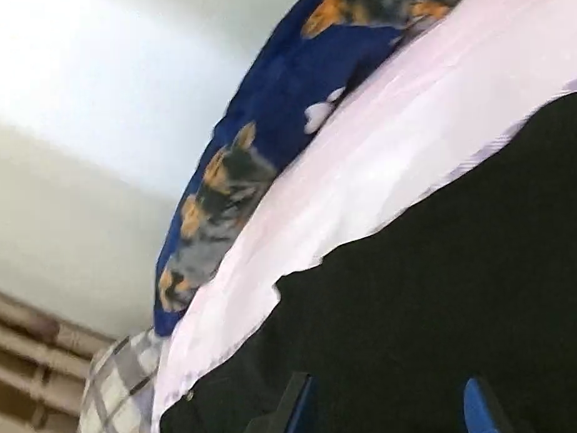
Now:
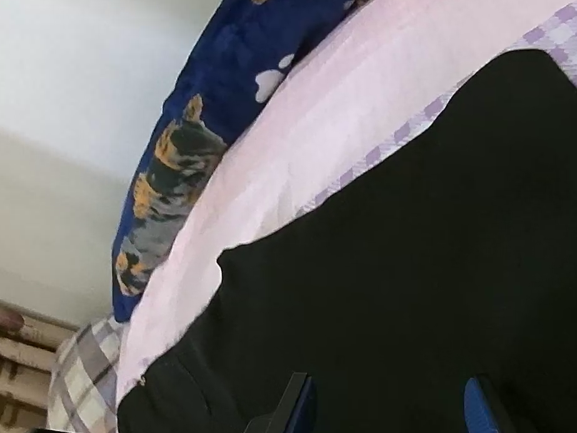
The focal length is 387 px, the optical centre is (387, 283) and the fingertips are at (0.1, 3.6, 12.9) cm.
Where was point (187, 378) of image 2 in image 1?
[240, 394]
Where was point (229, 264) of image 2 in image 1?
[286, 289]
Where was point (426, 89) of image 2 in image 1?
[477, 130]
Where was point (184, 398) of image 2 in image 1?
[235, 414]
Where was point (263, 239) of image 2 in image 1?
[319, 266]
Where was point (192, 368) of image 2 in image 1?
[246, 385]
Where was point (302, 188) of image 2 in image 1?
[358, 218]
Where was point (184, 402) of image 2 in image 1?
[236, 417]
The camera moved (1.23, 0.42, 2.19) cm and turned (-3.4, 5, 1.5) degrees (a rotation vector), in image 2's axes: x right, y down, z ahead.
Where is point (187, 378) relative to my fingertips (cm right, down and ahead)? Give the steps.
Match in image 1: (240, 394)
Lens distortion: too large to triangulate
Depth ≈ 30.5 cm
Right of the camera ≈ -17.9 cm
Down from the camera ≈ 8.4 cm
From the fingertips = (right, down, depth) − fingertips = (-17.9, 8.4, 30.5) − (0.1, 3.6, 12.9) = (-18.0, 4.8, 17.6) cm
Between the fingers? no
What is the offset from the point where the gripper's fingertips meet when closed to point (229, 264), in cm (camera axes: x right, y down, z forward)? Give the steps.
Match in image 1: (286, 289)
Lens distortion: too large to triangulate
Depth ≈ 29.5 cm
Right of the camera ≈ -12.8 cm
Down from the camera ≈ -1.5 cm
From the fingertips = (right, down, depth) − fingertips = (-12.8, -1.5, 29.5) − (0.1, 3.6, 12.9) = (-12.9, -5.1, 16.6) cm
Between the fingers? no
